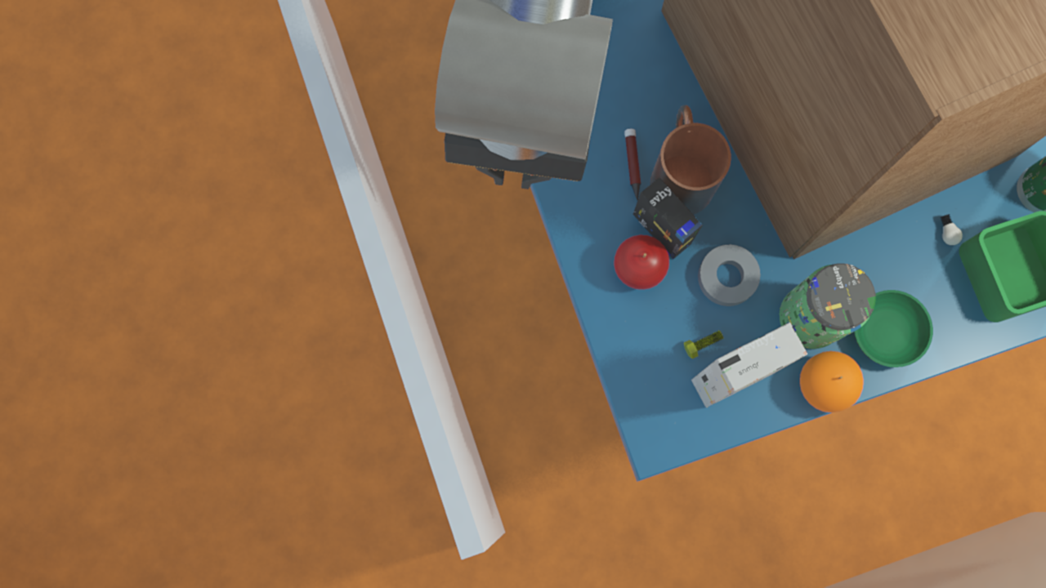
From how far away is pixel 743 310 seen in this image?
1331 mm

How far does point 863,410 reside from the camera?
196.6 cm

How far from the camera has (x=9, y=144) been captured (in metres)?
2.059

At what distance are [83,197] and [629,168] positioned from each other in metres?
1.141

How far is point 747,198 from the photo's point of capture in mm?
1356

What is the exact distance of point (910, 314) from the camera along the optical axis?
1.321m

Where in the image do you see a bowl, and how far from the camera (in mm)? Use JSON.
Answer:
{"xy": [896, 330], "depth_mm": 1322}

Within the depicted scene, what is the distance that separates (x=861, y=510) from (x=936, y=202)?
754mm

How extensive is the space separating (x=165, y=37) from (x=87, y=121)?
0.684 feet

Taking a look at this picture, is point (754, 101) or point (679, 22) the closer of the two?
point (754, 101)

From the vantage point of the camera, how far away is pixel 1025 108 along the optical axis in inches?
39.66

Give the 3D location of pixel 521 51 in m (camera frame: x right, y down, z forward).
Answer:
(-0.001, -0.176, 0.825)

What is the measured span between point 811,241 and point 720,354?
16.8cm

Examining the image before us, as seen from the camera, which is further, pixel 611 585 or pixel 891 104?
pixel 611 585

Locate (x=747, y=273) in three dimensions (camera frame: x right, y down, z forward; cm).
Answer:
(25.9, -2.4, 132.0)

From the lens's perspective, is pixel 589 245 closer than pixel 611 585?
Yes

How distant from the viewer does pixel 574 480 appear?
1.944m

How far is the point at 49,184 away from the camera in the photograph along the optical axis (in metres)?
2.045
